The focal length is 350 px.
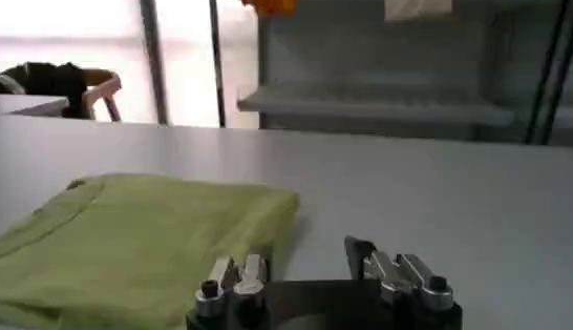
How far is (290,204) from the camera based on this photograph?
35.0 centimetres

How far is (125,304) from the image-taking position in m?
0.245

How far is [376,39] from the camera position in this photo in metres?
1.407

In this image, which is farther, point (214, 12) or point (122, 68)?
point (122, 68)

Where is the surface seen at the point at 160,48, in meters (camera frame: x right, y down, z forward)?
(-0.681, -0.624, 1.926)

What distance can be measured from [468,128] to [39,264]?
1.476 meters

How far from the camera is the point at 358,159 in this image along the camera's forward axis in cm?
53.0

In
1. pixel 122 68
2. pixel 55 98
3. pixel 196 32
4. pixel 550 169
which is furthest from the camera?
pixel 122 68

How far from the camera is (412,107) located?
1125mm

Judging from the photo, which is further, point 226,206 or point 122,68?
point 122,68

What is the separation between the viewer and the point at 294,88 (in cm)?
139.6

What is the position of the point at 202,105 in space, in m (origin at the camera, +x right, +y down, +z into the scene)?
(-0.468, -0.328, 1.971)

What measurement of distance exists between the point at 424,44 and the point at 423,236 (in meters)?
1.247

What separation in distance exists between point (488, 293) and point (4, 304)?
0.366 metres

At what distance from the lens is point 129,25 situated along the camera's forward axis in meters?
1.934

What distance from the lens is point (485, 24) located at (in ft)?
4.260

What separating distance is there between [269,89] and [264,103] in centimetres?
19.6

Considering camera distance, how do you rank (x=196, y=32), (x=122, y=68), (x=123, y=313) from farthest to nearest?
(x=122, y=68)
(x=196, y=32)
(x=123, y=313)

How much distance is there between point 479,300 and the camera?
0.252 meters

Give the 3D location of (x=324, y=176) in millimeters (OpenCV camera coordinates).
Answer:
(52, 15, 472)

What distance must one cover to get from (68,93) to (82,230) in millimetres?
1814

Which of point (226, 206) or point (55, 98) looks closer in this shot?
point (226, 206)

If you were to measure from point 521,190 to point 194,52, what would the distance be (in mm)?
1762
